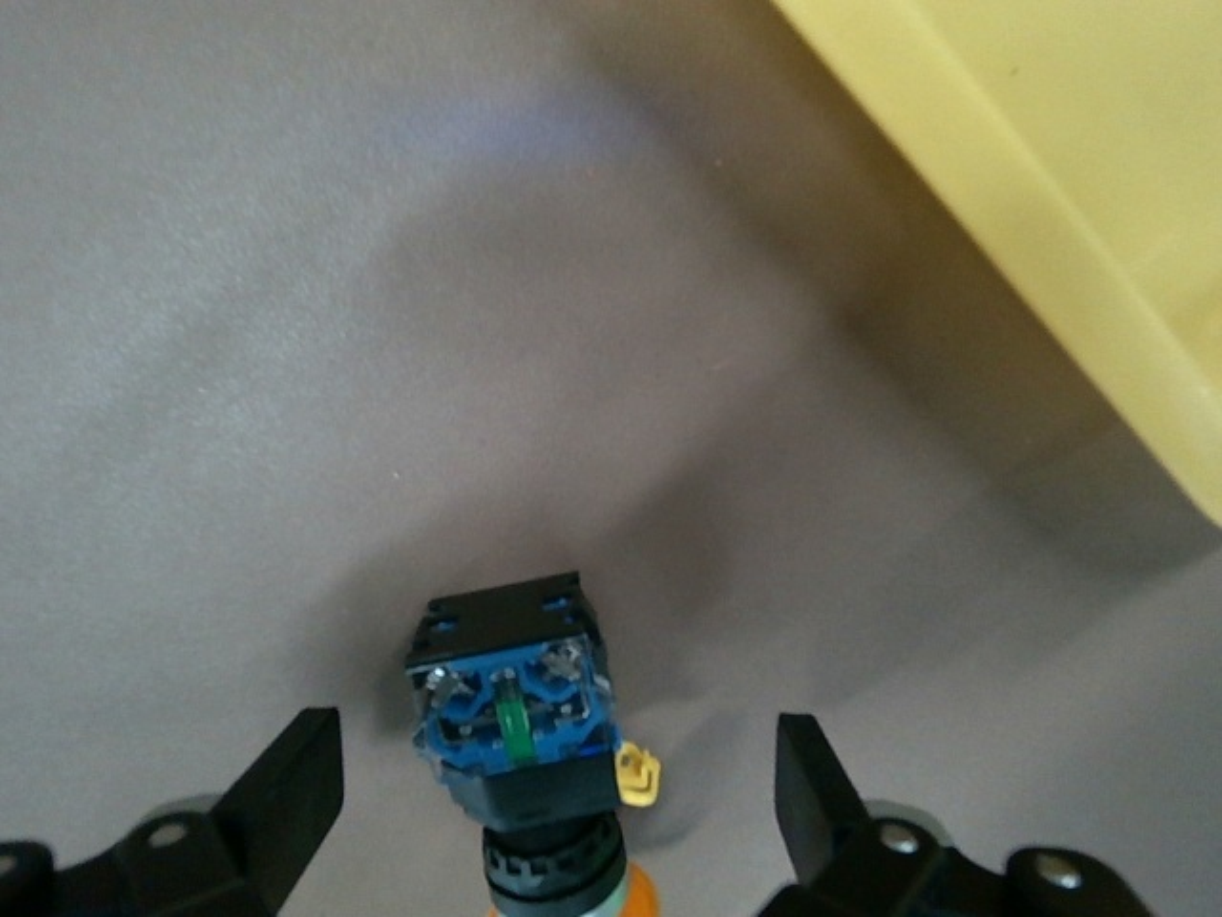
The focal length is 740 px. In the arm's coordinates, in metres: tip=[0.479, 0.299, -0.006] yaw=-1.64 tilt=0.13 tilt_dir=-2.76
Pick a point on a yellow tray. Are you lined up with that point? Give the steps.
Yellow tray: at (1062, 123)
Going straight down, the gripper lands at: (567, 730)
Offset right in the image ≈ 0.096 m
Offset up in the image ≈ 0.125 m
Image right, in the arm's axes = (cos(yaw), sin(yaw)) = (cos(-1.64), sin(-1.64)) = (-0.069, -0.998)
Image up, in the arm's axes = (-sin(yaw), cos(yaw)) = (0.998, -0.069)
Move = offset right · image right + offset up · image up = 0.096 · (-0.069, -0.998) + 0.125 · (0.998, -0.069) = (0.118, -0.104) m
Goal = tip + move = (0.479, 0.299) + (0.118, -0.104) = (0.597, 0.195) m
Length of the move = √(0.118² + (-0.104)²) = 0.157 m
Lined up (within 0.02 m)? 0.157 ≥ 0.02, so no
